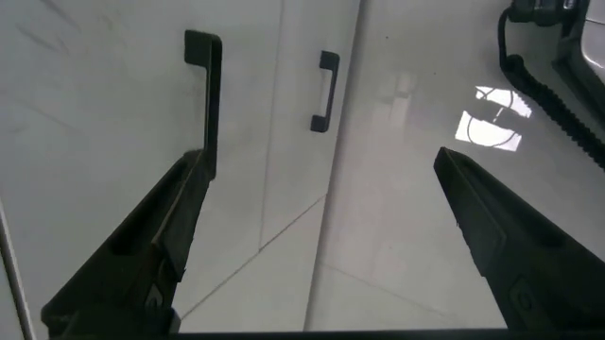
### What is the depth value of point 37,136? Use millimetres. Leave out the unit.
142

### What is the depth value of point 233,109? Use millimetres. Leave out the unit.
253

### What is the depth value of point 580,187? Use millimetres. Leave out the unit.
474

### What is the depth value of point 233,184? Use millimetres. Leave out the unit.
282

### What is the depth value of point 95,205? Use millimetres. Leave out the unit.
175

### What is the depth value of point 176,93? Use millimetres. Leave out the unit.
201

